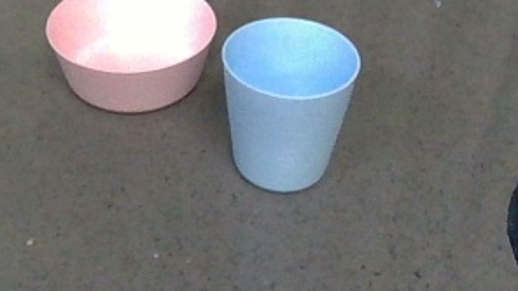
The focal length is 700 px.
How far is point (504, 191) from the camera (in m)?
0.423
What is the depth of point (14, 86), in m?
0.521
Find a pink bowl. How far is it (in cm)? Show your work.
Position in the image: (132, 39)
Edges: (51, 45), (209, 45)
Apparent size = 209 − 51 = 158 px
True size ≈ 11.3 cm
Distance = focal length × true size / apparent size = 700 × 11.3 / 158 = 50.1 cm
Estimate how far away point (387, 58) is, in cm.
54.6
